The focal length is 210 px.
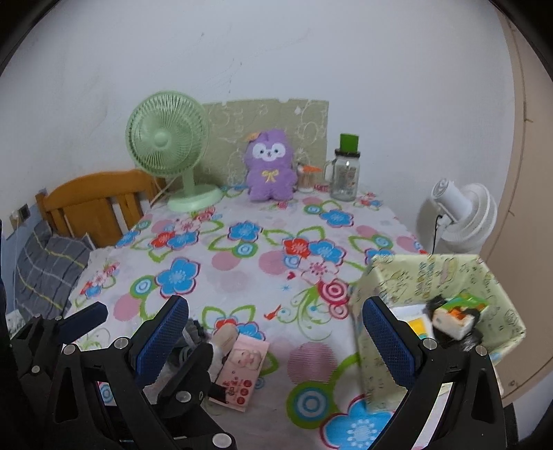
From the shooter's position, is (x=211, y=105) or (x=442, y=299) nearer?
(x=442, y=299)

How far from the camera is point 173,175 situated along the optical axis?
47.1cm

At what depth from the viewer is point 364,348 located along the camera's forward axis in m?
0.194

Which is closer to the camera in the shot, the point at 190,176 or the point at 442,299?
the point at 442,299

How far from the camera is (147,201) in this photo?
2.310ft

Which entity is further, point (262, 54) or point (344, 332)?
point (262, 54)

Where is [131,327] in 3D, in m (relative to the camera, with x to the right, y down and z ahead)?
(-0.210, 0.133, 0.240)

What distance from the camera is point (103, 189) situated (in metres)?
0.637

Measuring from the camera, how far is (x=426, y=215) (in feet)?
2.466

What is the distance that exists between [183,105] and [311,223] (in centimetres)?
39.5

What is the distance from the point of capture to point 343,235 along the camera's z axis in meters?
0.431

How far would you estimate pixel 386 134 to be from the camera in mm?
588

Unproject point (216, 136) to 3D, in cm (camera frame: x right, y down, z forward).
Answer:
(-18.3, -32.0, 60.4)

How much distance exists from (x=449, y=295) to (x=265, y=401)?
0.294 m

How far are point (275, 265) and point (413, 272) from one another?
0.219 meters

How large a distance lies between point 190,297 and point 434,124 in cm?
91.8

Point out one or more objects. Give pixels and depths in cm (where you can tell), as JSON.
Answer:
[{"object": "green patterned fabric box", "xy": [425, 277], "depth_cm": 22.1}, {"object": "white fan", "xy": [460, 215]}]

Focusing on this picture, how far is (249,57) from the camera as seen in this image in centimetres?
46.5
